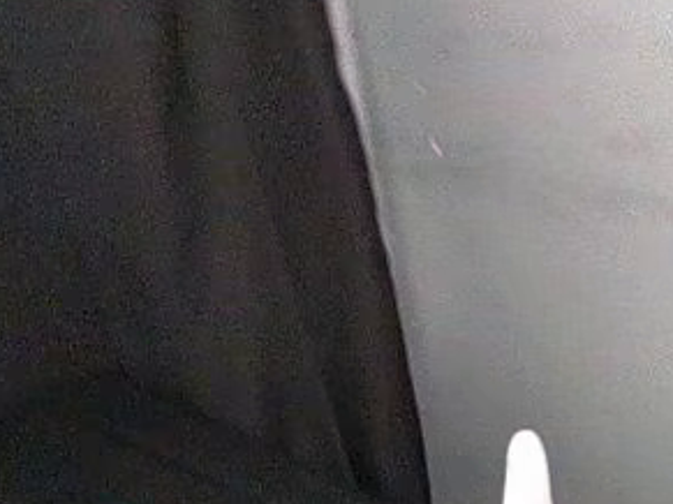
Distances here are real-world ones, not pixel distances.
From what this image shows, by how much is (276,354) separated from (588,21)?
518 mm

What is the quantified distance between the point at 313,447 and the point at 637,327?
435 mm

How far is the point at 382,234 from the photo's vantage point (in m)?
1.02

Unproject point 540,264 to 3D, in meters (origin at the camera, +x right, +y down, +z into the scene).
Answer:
(0.199, 0.013, 0.874)

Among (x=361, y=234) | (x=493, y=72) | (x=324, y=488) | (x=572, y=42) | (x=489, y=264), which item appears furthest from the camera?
(x=361, y=234)

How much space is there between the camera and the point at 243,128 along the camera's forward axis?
96.4 centimetres

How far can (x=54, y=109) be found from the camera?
904mm

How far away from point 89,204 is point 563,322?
484mm

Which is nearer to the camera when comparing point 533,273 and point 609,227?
point 609,227

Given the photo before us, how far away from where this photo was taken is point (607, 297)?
825 millimetres

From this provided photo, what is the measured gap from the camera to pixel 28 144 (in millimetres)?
905

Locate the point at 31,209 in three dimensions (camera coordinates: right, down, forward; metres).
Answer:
(-0.290, -0.042, 0.926)

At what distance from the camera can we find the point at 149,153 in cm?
94.9

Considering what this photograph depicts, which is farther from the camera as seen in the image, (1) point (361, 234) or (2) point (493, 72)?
(1) point (361, 234)

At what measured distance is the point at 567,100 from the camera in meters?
0.78

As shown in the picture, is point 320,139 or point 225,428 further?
point 320,139

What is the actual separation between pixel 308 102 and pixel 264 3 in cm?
10.8

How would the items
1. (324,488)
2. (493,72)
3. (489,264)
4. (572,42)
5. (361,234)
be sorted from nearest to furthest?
(324,488), (572,42), (493,72), (489,264), (361,234)

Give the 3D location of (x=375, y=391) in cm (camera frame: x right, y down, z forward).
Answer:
(4.7, 16.0, 105.0)

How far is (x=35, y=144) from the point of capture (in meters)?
0.91

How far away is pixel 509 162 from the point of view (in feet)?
2.81

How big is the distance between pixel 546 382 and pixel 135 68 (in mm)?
517

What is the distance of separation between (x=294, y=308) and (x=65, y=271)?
9.47 inches
